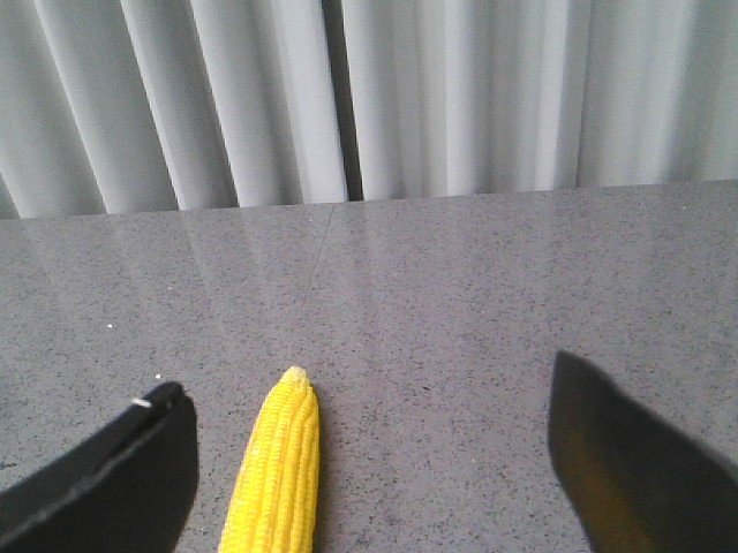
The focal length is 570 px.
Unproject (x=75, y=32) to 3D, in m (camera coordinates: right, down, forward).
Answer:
(-0.356, -0.283, 0.703)

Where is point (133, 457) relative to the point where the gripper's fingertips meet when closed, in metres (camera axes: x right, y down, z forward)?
(-0.039, -0.002, -0.028)

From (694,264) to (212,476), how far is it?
0.48 meters

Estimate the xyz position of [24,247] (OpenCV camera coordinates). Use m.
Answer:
(-0.443, -0.021, 0.745)

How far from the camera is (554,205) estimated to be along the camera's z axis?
0.69 metres

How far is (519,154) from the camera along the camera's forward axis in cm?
73.1

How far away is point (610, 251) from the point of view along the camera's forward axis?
0.59 m

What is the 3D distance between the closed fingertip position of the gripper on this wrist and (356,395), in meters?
0.34

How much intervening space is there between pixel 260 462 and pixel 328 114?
50.1 centimetres

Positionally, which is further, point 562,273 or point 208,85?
point 208,85

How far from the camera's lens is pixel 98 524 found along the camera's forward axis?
0.08m

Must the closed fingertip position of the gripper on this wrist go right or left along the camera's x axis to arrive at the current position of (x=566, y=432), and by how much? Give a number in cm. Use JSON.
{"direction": "right", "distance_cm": 3.6}

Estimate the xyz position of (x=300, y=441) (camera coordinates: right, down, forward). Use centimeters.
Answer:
(-4.1, 11.4, 36.3)

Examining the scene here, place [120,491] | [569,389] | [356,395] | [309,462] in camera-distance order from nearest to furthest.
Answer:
[120,491] < [569,389] < [309,462] < [356,395]

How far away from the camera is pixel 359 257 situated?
2.085ft

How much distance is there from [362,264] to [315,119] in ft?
0.75

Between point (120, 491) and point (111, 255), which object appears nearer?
point (120, 491)

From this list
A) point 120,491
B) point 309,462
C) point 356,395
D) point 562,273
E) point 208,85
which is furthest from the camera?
point 208,85

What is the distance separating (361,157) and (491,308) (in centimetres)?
31.7

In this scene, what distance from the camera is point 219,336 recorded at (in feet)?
1.75

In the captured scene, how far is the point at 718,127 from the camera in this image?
0.69 m

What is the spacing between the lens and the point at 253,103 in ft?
2.41

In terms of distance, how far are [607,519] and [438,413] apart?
34.0 cm

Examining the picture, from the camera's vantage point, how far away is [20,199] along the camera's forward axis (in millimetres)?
820

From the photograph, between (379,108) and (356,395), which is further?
(379,108)

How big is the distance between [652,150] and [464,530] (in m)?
0.55

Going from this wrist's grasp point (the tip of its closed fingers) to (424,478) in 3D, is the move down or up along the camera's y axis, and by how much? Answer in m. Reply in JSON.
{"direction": "down", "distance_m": 0.112}
